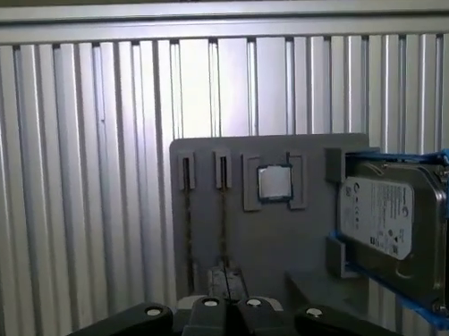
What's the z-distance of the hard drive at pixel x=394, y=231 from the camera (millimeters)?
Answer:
269 mm.
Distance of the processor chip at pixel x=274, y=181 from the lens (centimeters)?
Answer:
35.2 cm.
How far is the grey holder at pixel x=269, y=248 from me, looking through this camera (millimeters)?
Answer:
369 mm.
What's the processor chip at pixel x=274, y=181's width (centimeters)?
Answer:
3.4 cm.
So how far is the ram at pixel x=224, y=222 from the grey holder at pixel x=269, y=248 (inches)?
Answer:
2.2 in.
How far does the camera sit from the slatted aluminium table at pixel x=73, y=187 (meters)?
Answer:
0.366 m.
